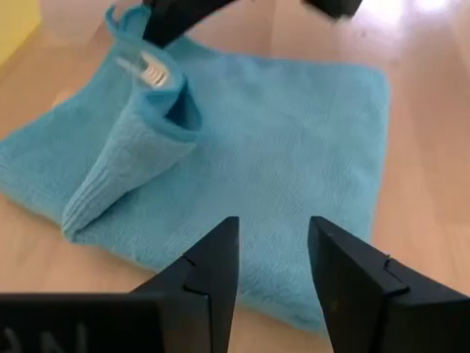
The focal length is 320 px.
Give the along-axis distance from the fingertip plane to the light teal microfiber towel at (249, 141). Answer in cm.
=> approximately 8.0 cm
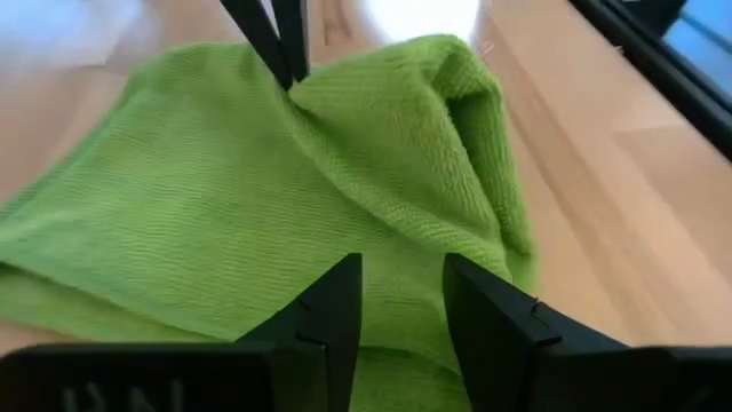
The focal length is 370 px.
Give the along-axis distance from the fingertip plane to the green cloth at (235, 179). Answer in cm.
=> approximately 6.5 cm
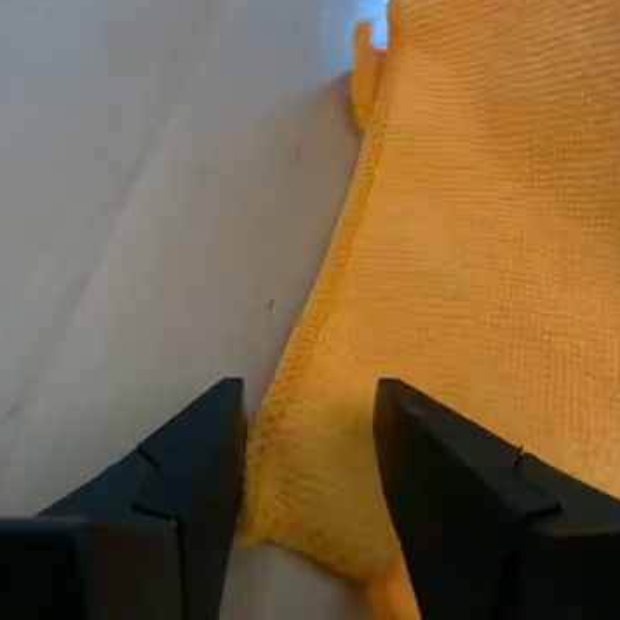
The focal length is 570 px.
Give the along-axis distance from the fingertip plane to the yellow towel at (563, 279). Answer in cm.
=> approximately 1.8 cm
